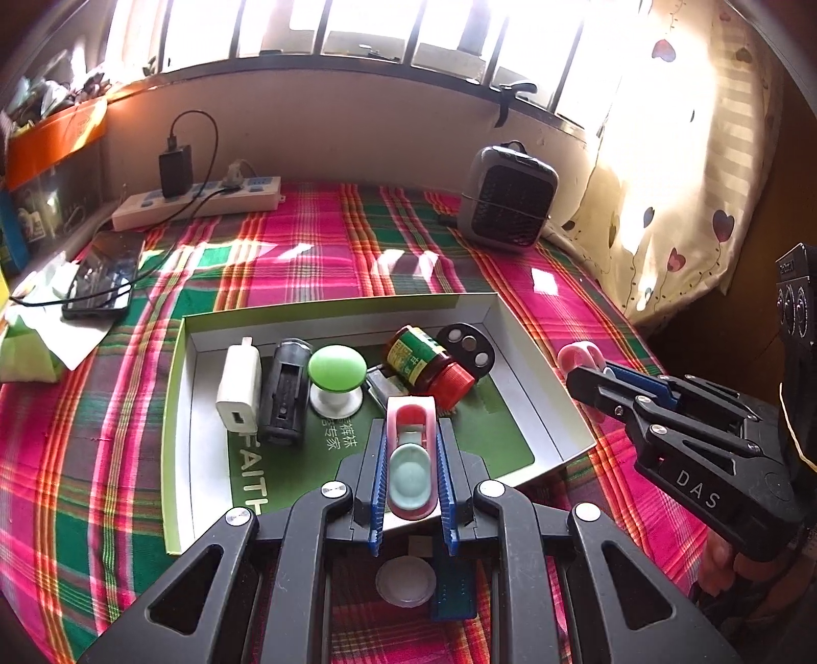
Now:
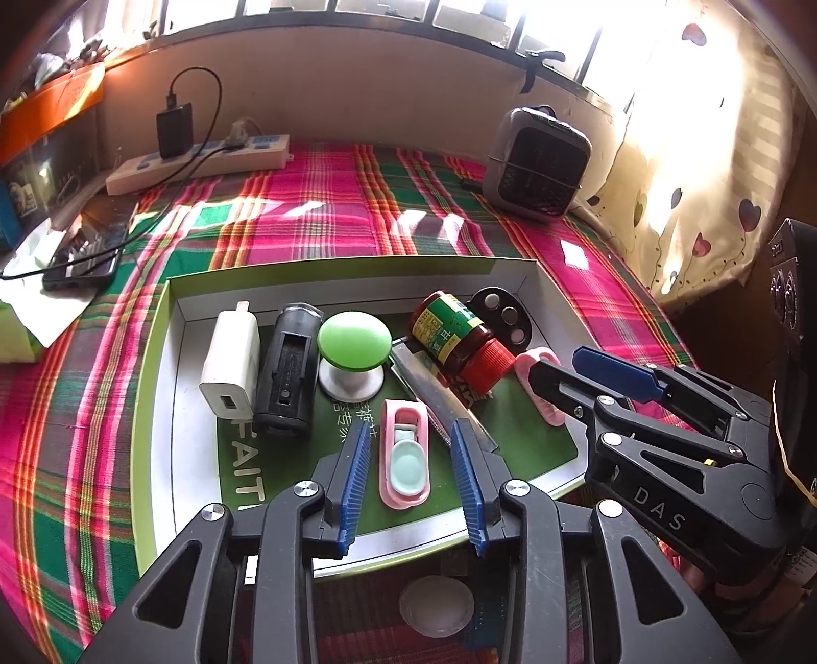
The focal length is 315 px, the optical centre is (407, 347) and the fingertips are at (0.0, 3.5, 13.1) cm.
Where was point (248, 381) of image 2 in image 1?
[254, 401]
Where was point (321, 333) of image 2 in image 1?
[310, 363]
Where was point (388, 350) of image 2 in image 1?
[364, 376]
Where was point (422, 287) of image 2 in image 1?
[396, 321]
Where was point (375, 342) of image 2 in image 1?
[354, 370]
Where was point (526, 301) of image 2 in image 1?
[490, 328]
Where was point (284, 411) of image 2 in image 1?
[282, 424]
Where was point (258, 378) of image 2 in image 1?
[261, 399]
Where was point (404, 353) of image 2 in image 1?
[378, 378]
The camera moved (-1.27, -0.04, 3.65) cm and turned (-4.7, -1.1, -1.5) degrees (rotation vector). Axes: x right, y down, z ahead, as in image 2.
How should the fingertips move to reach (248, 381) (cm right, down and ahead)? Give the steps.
Match in image 1: (254, 401)
Lens distortion: too large to triangulate
Depth by eye ≈ 12.0 cm
Right of the camera ≈ -6.7 cm
Down from the camera ≈ 1.4 cm
Offset = (right, down, depth) − fingertips = (-6.7, 1.4, 12.0) − (0.0, 3.5, 13.1) = (-6.7, -2.1, -1.1) cm
Between the fingers? no
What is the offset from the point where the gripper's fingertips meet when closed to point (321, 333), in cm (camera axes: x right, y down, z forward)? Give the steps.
Match in image 1: (310, 363)
Lens distortion: small
Corrected for the turn = (310, 363) rotated by (4.7, 1.1, 1.5) degrees = (317, 335)
Shift in x = 317 − 321 = -4 px, too small to triangulate
Depth by eye ≈ 13.7 cm
Right of the camera = (x − centre x) × depth ÷ focal length = (321 − 407) × 13.7 ÷ 315 = -3.7 cm
Down from the camera = (y − centre y) × depth ÷ focal length = (333 − 347) × 13.7 ÷ 315 = -0.6 cm
Offset = (right, down, depth) − fingertips = (-3.7, -0.6, 13.7) − (0.0, 3.5, 13.1) = (-3.7, -4.1, 0.6) cm
Between the fingers? no
